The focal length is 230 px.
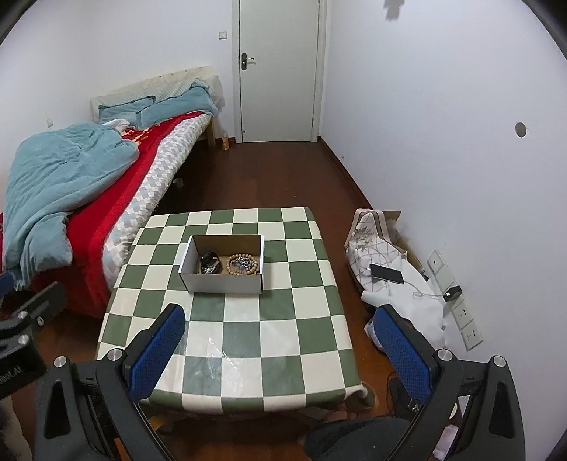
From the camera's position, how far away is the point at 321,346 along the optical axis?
16.03 inches

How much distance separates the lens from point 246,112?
2219 mm

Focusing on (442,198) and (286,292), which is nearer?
(286,292)

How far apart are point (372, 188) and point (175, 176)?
1607 mm

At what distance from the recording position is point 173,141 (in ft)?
4.01

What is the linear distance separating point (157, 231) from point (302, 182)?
133.6 centimetres

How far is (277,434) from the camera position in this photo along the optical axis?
54.0 centimetres

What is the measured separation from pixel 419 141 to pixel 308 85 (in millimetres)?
1710

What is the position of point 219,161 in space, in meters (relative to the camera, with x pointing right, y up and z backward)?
(-0.615, 0.670, -2.075)

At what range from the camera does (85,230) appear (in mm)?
548

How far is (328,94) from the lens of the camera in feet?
6.65

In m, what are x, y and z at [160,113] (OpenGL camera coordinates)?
(-1.123, 1.100, -1.673)

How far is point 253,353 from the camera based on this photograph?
0.39 metres

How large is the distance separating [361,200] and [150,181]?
4.409ft

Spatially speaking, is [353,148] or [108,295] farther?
[353,148]

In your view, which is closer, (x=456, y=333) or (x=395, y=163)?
(x=456, y=333)

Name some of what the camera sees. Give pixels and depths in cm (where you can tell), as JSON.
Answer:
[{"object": "cardboard box", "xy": [221, 283], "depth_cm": 46.7}, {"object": "wooden bead bracelet", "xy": [244, 265]}]

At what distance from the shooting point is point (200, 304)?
1.533 ft
